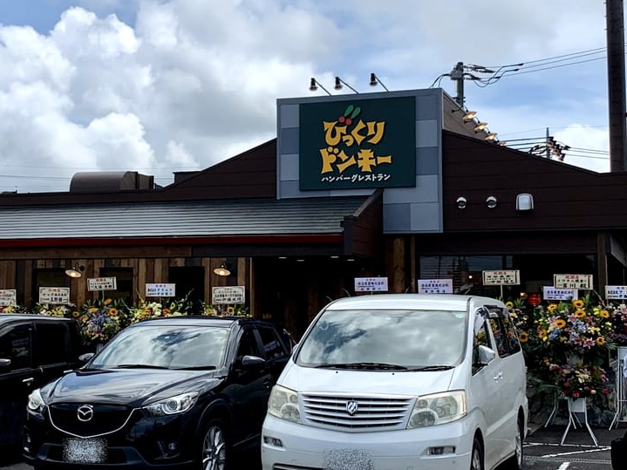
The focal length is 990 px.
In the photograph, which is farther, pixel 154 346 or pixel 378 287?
pixel 378 287

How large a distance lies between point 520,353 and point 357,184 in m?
11.0

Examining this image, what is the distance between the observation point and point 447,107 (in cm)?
2260

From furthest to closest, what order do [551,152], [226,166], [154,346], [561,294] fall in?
[551,152]
[226,166]
[561,294]
[154,346]

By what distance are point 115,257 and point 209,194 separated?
122 inches

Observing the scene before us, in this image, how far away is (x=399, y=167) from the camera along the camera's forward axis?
21.3 metres

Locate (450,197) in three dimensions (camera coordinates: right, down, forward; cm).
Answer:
(290, -80, 2090)

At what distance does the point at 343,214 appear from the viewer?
20461 millimetres

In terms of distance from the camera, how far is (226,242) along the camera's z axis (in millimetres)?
19891

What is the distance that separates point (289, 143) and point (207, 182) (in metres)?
2.20

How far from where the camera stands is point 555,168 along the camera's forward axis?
65.7 feet

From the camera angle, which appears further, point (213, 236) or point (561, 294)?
point (213, 236)

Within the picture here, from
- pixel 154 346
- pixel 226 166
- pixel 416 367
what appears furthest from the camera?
pixel 226 166

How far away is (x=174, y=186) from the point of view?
23.1 meters

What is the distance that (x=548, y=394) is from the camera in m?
13.8

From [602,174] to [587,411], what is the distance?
6940 millimetres

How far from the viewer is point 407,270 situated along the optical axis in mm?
21354

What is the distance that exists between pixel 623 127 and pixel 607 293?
1481 centimetres

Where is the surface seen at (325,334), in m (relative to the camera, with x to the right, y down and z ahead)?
(0.12, 0.95, 9.42)

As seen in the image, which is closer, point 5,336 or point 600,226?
point 5,336

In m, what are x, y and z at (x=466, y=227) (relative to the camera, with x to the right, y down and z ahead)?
(3.22, -0.17, 20.70)

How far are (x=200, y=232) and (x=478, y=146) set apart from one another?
240 inches

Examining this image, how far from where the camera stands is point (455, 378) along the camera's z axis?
844 centimetres
